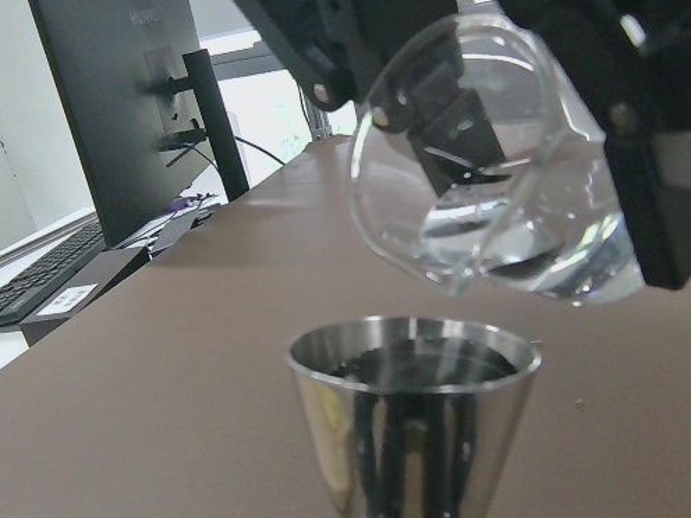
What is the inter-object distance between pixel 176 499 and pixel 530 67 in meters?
0.380

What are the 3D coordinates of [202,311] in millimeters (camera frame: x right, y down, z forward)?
(-147, 54, 673)

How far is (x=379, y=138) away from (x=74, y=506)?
1.288ft

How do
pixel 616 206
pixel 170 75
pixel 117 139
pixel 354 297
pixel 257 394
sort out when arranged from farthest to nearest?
pixel 170 75
pixel 117 139
pixel 354 297
pixel 257 394
pixel 616 206

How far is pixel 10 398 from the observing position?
1.926 feet

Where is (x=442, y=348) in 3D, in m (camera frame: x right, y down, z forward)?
(0.020, 0.018, 0.133)

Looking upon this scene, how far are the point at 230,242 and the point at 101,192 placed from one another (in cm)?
17.1

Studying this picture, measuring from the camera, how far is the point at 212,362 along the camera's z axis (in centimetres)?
57.0

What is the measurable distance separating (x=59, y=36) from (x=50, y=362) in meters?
0.383

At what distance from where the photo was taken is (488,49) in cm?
13.0

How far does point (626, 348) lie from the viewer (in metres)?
0.462

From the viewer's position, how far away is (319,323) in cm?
59.6

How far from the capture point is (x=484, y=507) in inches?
4.96

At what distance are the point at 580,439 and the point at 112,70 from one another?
754 mm

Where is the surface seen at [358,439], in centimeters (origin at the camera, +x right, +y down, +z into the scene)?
(0.2, 3.0, 11.0)

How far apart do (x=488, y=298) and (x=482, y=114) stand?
451mm

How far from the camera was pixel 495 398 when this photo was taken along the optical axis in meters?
0.109

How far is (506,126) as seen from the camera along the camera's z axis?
13.1 cm

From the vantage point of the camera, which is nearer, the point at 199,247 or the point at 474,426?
the point at 474,426

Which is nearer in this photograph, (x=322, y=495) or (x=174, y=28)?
(x=322, y=495)

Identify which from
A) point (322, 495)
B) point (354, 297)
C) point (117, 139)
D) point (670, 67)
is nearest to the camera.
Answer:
point (670, 67)

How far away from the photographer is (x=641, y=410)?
400 mm

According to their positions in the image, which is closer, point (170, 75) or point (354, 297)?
point (354, 297)
